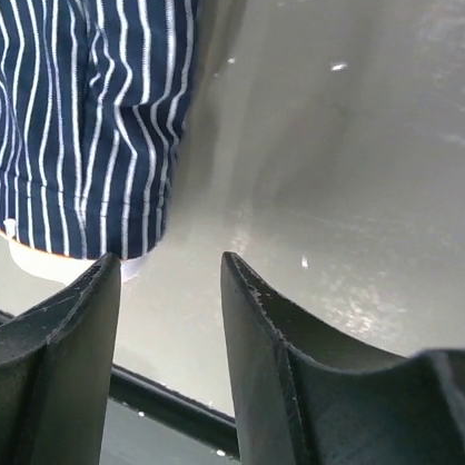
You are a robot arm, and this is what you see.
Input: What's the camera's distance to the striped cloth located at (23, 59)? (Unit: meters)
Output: 0.136 m
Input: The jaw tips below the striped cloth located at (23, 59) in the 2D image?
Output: yes
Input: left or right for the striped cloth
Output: left
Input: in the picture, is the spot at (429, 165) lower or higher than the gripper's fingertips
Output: higher
